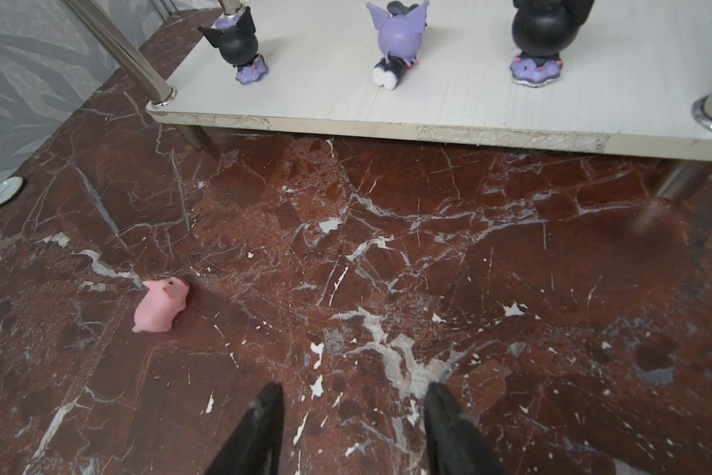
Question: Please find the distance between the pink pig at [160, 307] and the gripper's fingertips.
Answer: 23.5 centimeters

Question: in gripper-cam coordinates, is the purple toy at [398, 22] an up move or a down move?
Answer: up

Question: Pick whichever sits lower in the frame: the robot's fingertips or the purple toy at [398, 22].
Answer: the robot's fingertips

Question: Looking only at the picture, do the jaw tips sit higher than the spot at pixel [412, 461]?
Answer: yes

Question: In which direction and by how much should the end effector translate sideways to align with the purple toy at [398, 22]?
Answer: right by 3.4 centimeters

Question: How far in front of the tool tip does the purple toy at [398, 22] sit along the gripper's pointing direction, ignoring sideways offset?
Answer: 22.1 centimeters

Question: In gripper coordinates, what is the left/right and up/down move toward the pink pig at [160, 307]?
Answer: left by 15.8 centimeters, down by 9.7 centimeters

